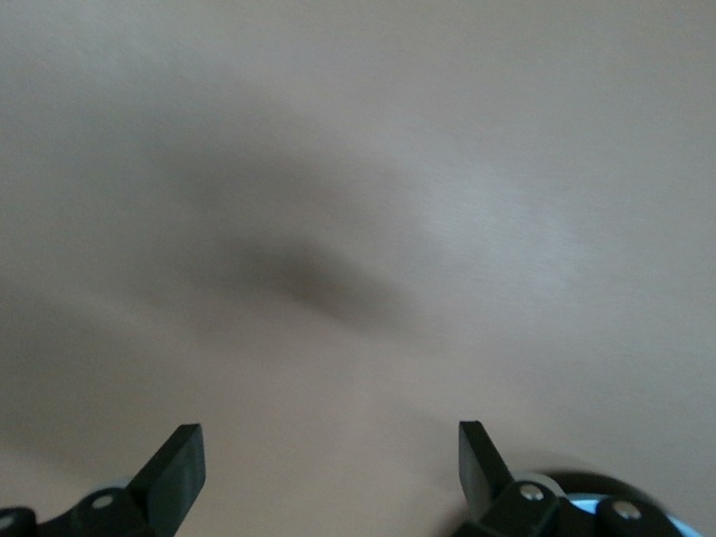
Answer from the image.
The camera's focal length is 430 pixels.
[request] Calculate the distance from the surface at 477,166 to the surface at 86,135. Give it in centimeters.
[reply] My estimate is 23.2 centimeters.
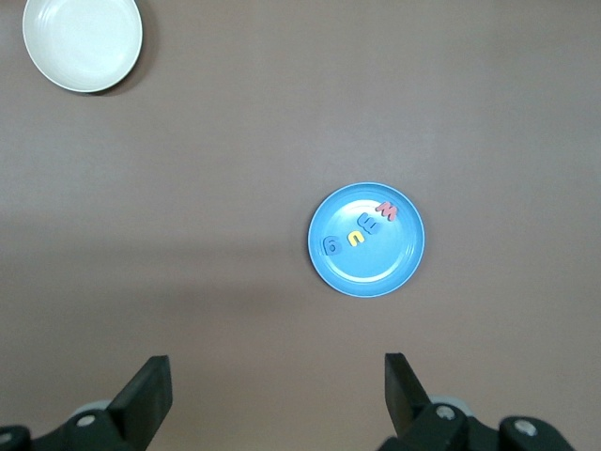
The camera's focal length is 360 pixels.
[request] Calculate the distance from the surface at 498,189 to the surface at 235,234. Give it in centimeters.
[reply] My estimate is 46.4 centimeters.
